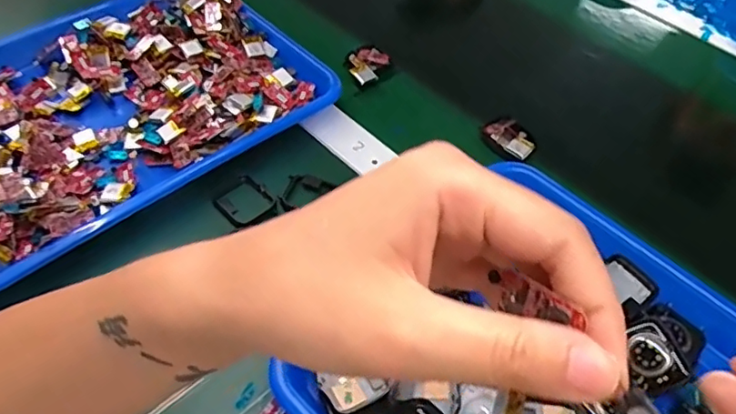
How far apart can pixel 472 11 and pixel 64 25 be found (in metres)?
1.240

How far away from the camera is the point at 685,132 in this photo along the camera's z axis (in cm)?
107.4

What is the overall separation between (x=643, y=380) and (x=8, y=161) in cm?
46.5

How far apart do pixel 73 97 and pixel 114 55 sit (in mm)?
51

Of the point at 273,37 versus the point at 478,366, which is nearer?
the point at 478,366

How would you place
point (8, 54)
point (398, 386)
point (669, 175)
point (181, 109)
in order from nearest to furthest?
point (398, 386)
point (181, 109)
point (8, 54)
point (669, 175)

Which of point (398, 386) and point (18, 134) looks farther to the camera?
point (18, 134)

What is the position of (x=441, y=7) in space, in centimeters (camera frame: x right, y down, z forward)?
(20.1, -54.9, 154.1)

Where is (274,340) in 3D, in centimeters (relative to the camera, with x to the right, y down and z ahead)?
(-2.6, 3.7, 16.0)

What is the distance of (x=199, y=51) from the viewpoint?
515 mm

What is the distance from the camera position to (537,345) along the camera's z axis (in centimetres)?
14.3

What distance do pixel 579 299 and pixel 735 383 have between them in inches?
3.38

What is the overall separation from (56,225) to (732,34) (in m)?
0.711

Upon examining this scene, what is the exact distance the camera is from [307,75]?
1.661ft

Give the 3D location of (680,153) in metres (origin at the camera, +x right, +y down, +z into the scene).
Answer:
(0.589, -0.104, 1.091)

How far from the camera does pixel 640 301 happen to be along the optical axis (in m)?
0.374

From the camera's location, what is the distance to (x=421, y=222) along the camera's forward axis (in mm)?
149

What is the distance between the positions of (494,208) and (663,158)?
110.1cm

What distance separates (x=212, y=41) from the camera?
1.691 feet

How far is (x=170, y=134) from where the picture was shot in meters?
0.445

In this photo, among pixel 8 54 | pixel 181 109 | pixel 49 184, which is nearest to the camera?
pixel 49 184

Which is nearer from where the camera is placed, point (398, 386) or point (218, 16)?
point (398, 386)

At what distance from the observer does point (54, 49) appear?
1.662ft
